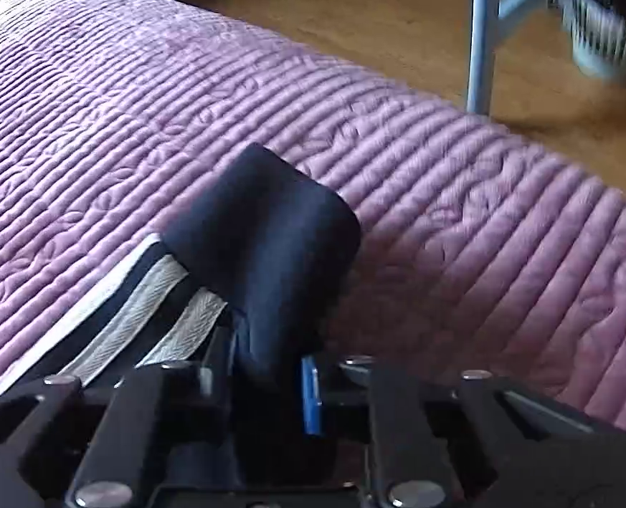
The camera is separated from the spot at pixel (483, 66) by 86.7 centimetres.
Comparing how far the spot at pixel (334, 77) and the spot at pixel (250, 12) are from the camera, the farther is the spot at pixel (250, 12).
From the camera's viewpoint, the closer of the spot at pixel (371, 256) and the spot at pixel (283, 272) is the spot at pixel (283, 272).
